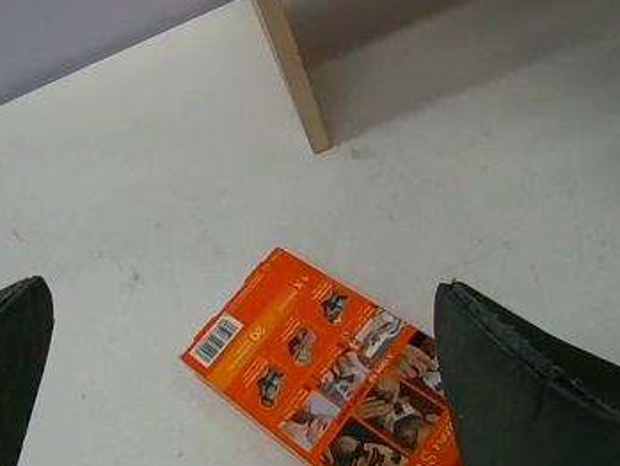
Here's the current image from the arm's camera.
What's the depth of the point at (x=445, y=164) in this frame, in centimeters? 50.7 cm.
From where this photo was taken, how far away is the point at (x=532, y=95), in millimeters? 523 mm.
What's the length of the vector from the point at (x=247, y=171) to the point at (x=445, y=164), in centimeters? 15.2 cm.
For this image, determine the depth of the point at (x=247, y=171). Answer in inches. 21.7 in.
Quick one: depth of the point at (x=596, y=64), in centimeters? 52.4 cm.
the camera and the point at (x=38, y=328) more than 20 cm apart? No.
